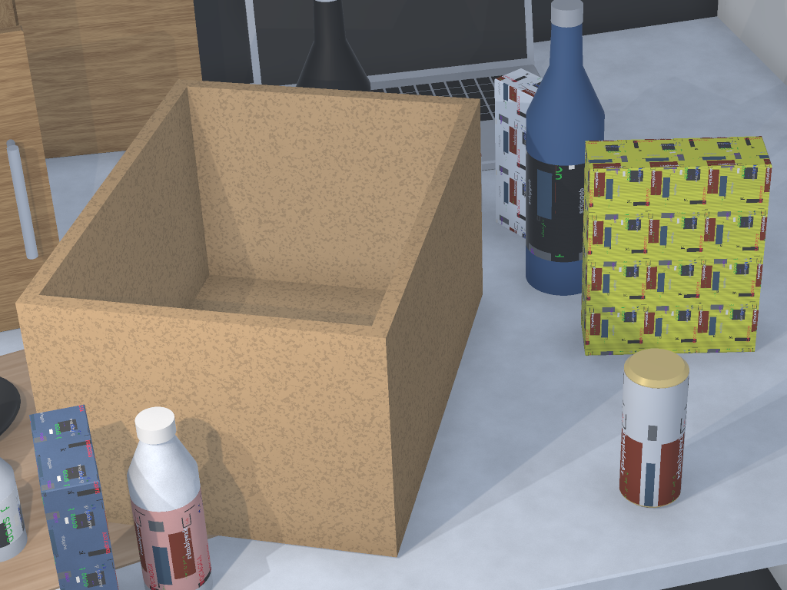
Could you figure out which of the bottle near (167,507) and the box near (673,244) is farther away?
the box
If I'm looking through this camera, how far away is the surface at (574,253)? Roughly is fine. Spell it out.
one hundred seventy centimetres
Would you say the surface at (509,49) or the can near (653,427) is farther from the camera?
the surface at (509,49)
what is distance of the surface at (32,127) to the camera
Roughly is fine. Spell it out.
one hundred sixty centimetres
